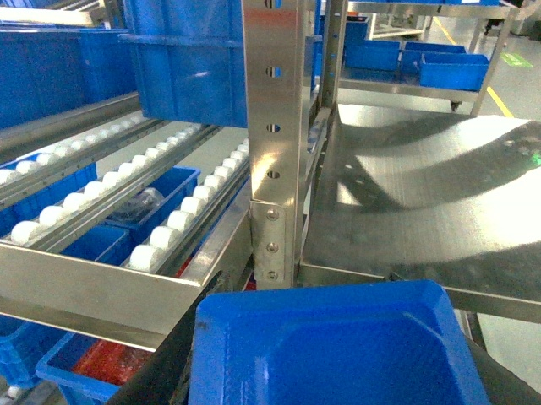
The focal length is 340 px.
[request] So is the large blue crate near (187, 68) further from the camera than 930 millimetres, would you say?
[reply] nope
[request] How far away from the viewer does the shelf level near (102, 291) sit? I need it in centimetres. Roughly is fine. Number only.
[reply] 29
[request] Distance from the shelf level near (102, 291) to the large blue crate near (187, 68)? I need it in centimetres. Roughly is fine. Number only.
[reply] 52
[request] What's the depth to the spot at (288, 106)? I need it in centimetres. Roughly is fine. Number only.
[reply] 30
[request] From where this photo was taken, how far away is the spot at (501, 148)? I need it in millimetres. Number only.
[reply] 734
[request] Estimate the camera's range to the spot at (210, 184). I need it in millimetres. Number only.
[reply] 490
